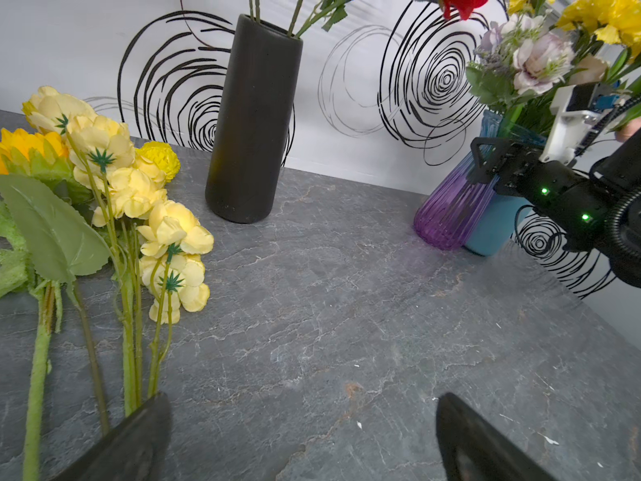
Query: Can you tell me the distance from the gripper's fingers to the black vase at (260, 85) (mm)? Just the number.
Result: 291
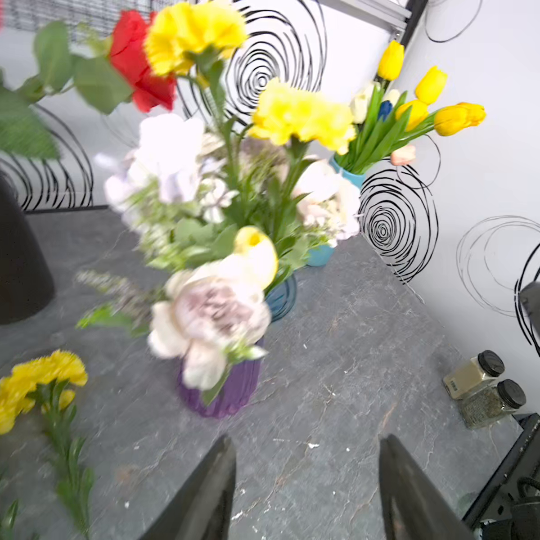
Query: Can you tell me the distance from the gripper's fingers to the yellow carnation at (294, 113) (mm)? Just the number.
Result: 176
